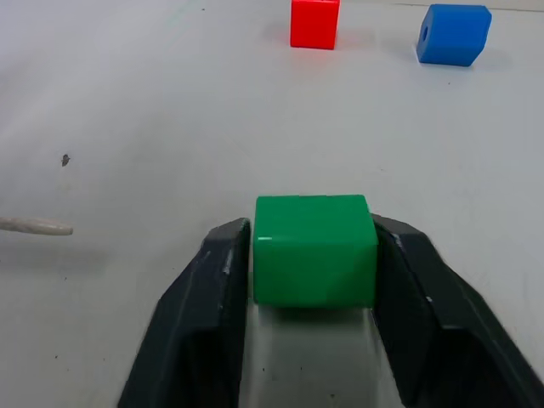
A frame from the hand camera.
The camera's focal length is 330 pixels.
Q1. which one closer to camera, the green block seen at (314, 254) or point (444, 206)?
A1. The green block seen at (314, 254)

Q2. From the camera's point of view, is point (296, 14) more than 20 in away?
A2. No

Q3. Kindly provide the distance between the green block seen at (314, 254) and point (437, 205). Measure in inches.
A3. ~2.9 in

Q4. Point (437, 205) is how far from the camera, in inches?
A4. ~5.0 in

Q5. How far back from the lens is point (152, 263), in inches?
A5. ~4.4 in

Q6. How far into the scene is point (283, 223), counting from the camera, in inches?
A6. ~3.3 in

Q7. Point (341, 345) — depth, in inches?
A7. ~3.6 in

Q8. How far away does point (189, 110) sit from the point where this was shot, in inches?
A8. ~6.9 in

